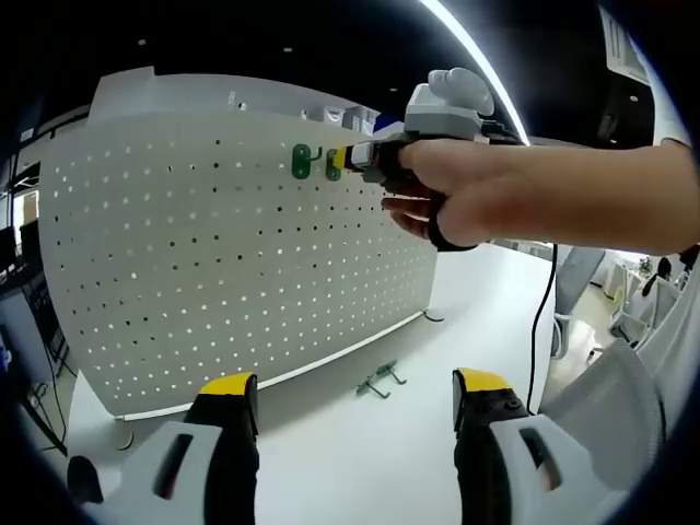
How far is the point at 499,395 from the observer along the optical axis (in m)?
0.071

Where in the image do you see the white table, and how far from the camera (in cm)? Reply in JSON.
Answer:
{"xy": [362, 459], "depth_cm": 20.5}

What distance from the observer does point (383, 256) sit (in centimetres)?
40.3

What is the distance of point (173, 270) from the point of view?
0.624 ft

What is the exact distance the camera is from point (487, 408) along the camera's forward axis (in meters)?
0.064

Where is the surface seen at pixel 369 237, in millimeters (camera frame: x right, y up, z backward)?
(26, 47, -368)

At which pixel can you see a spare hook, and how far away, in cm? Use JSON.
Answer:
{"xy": [386, 369], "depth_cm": 36.3}

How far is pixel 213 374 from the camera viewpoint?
0.247 meters

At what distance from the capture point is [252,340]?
0.277 m

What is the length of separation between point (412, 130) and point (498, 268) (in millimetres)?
1114

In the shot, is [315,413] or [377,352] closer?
[315,413]

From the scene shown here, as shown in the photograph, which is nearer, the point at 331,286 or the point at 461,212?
the point at 461,212

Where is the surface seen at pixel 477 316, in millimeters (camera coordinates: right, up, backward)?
(339, -135, -557)

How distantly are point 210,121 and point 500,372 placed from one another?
57.9 centimetres

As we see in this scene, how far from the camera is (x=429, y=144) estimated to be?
0.478 ft

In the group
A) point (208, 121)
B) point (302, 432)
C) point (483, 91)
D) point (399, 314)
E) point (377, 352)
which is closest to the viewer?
point (483, 91)

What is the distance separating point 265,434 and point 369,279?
29.4cm

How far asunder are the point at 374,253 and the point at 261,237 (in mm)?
194

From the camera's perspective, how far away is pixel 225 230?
22.1cm
